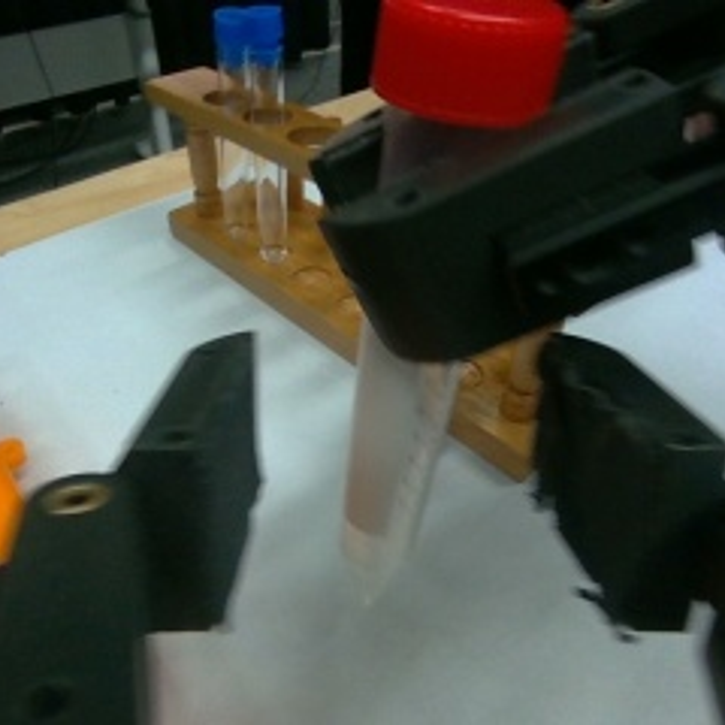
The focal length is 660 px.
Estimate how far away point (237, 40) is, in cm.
26.9
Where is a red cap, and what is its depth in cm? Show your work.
Position in the image: (469, 52)
Edges: (376, 63), (560, 63)
Size in pixels = 560 − 376 = 184 px
Actual size ≈ 2.0 cm
Distance = focal length × actual size ÷ size in pixels = 660 × 2.0 ÷ 184 = 7.2 cm
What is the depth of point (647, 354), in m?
0.30
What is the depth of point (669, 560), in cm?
7.3
